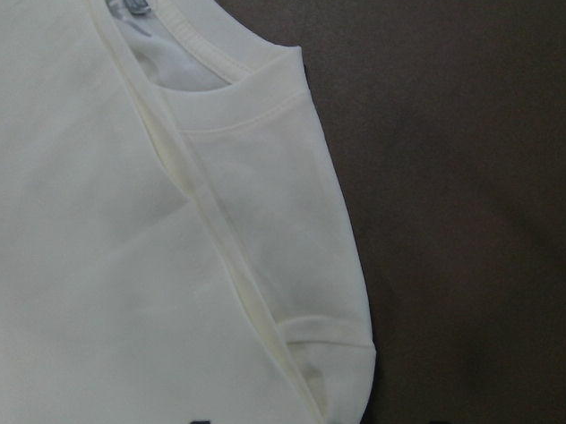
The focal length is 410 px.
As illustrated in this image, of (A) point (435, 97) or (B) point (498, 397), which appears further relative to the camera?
(A) point (435, 97)

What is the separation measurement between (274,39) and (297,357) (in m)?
0.151

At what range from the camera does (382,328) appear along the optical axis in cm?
17.2

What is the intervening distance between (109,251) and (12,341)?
6.8 cm

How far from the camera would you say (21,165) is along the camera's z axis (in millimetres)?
224

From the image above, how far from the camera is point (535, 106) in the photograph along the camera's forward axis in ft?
0.566

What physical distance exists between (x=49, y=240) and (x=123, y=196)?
46 millimetres

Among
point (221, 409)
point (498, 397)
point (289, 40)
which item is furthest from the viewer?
point (289, 40)

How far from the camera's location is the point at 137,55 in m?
0.219

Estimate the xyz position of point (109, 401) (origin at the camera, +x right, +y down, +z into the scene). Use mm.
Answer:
(-80, 88, 192)

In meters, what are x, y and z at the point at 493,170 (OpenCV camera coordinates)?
(0.087, -0.017, 0.172)

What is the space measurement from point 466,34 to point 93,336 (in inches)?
8.75

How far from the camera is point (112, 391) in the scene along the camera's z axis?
0.631ft

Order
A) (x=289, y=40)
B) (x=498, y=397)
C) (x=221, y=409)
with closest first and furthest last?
(x=498, y=397) → (x=221, y=409) → (x=289, y=40)

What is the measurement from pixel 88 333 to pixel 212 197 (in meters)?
0.089

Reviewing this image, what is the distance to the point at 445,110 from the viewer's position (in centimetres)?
18.1

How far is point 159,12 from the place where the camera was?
8.71 inches

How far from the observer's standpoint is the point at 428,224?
17.4 cm

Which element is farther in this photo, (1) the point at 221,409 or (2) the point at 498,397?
(1) the point at 221,409

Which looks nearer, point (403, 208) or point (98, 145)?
point (403, 208)

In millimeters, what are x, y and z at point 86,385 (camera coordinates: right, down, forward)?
(-93, 82, 196)

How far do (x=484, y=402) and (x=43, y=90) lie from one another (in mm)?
263

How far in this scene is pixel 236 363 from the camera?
182mm
